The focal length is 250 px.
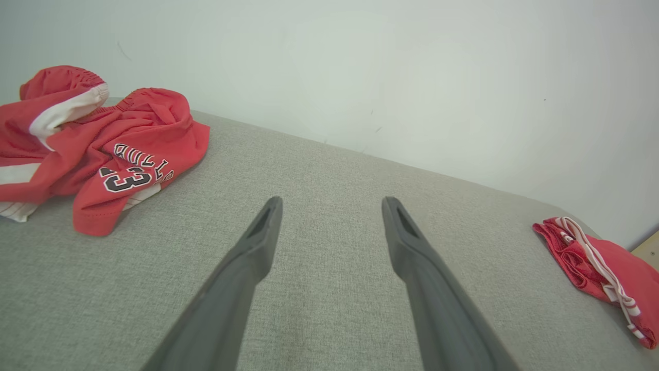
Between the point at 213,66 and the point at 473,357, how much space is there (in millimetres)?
614

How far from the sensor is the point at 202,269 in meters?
0.190

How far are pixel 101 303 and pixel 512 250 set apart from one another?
43.0 cm

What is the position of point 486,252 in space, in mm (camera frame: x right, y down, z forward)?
(198, 93, 305)

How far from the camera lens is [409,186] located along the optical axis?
39.1cm

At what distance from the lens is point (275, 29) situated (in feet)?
1.636

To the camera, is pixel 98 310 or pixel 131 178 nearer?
pixel 98 310

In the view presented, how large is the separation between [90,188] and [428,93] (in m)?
0.615

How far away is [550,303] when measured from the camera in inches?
10.59

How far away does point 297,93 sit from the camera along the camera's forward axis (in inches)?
22.46

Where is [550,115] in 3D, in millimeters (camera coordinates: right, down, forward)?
(589, -164, 635)

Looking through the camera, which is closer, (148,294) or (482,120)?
(148,294)

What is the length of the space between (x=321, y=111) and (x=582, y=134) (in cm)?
74.0

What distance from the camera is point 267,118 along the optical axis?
0.599 metres

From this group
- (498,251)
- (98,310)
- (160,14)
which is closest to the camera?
(98,310)

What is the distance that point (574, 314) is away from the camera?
26.8 cm

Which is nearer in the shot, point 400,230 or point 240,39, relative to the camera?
point 400,230

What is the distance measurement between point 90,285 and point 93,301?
0.013m

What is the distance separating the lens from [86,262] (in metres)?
0.172

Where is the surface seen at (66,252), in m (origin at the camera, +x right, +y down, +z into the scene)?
(-0.188, 0.055, 0.173)

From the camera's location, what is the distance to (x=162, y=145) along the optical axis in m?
0.252

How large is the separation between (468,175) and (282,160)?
1.986 feet

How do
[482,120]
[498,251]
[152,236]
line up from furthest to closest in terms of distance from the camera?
[482,120] > [498,251] > [152,236]
